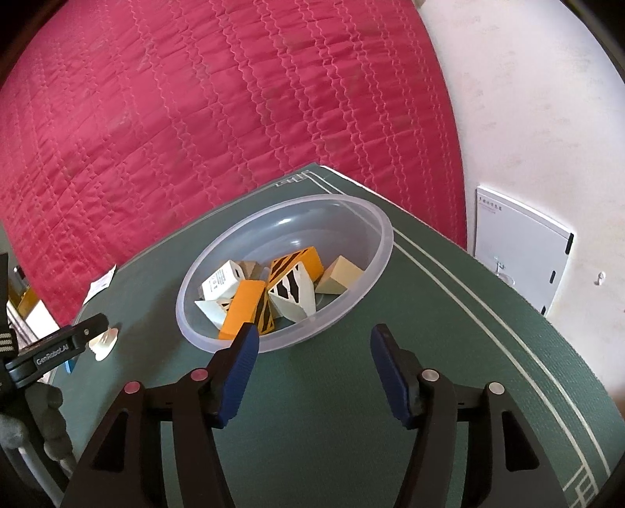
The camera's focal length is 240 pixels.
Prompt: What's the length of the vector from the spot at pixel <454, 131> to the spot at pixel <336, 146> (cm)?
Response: 41.9 centimeters.

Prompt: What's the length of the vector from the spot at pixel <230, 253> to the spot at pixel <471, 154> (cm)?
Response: 77.8 centimeters.

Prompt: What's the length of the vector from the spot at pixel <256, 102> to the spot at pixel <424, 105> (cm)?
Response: 46.7 centimeters.

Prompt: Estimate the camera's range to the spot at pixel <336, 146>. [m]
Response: 0.556 meters.

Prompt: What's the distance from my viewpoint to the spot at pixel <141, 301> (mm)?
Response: 321 millimeters.

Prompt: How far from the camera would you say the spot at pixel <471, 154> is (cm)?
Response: 60.4 centimeters.

